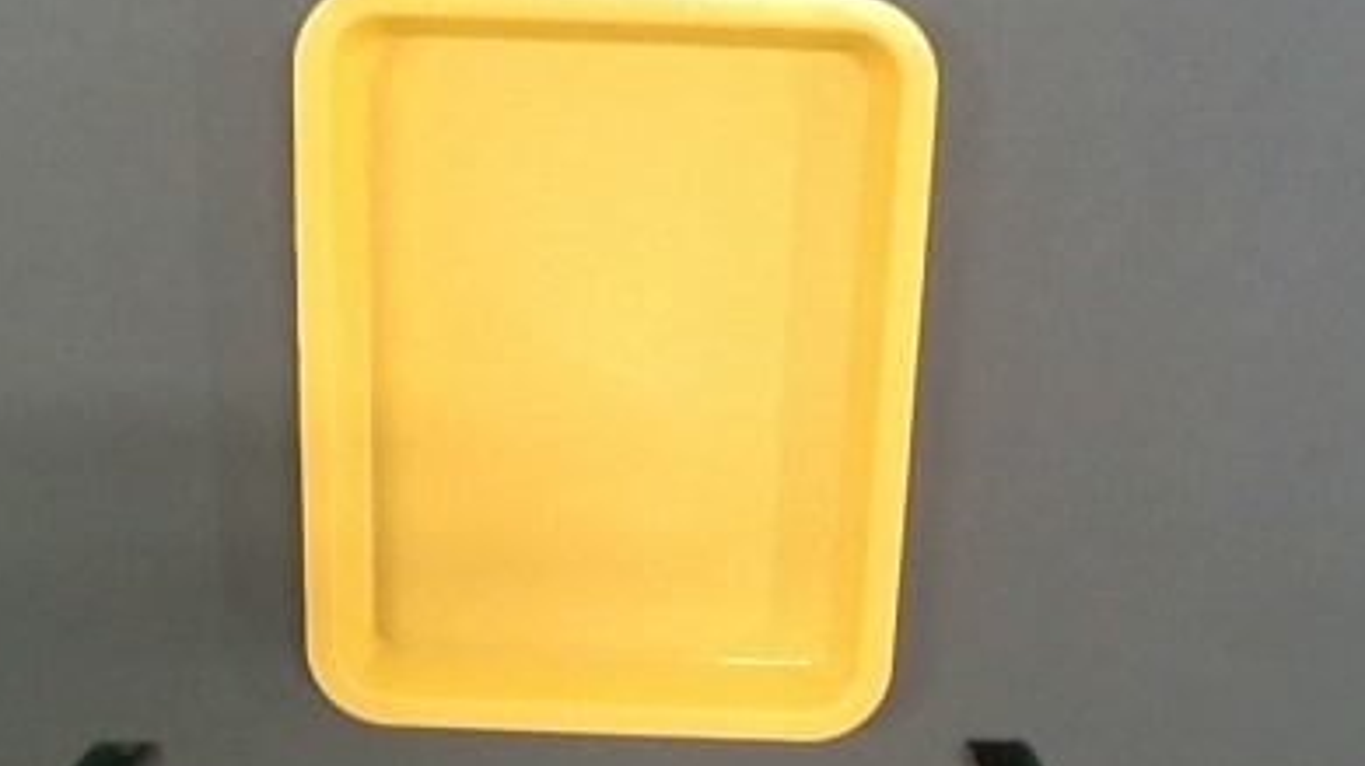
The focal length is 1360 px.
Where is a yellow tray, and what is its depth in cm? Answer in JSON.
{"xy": [617, 362], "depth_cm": 61.1}
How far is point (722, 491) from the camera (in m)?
0.622
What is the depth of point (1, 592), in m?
0.645
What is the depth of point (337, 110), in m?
0.571
